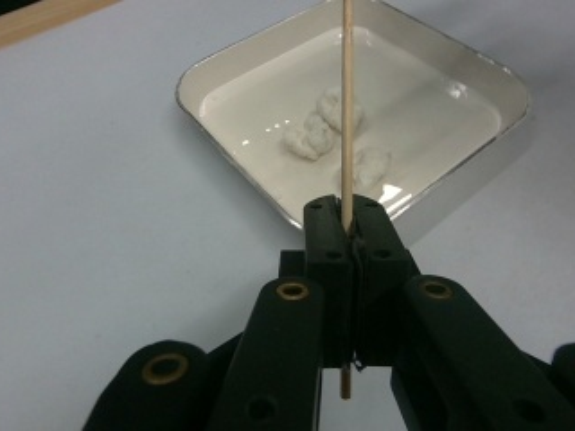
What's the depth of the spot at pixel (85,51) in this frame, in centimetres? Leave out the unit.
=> 27.7
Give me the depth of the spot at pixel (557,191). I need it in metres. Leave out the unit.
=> 0.184
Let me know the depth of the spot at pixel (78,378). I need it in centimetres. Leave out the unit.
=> 15.3
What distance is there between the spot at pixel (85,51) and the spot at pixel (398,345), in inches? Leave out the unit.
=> 11.6
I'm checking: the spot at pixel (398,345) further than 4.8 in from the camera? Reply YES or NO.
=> NO
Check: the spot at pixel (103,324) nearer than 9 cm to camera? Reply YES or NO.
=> NO
